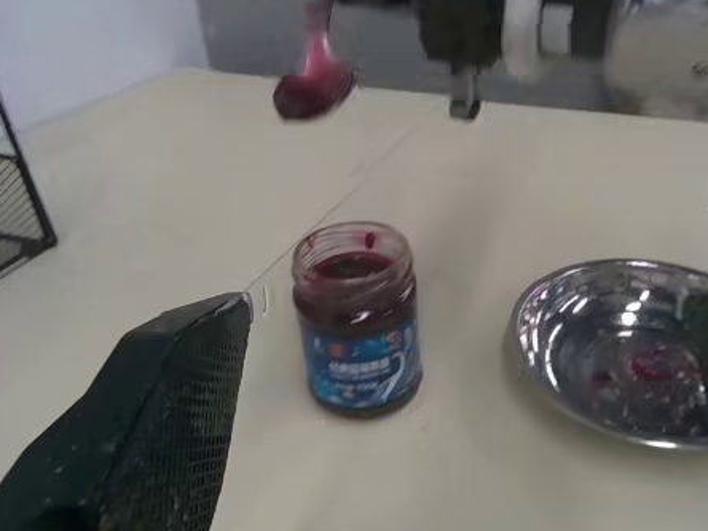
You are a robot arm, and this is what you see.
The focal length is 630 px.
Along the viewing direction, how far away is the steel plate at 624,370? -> The depth is 12 inches.
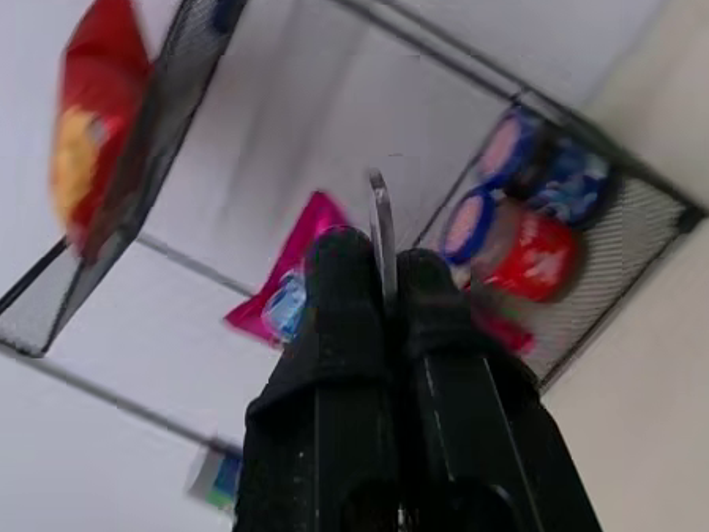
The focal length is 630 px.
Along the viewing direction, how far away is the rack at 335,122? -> The depth is 21 inches.
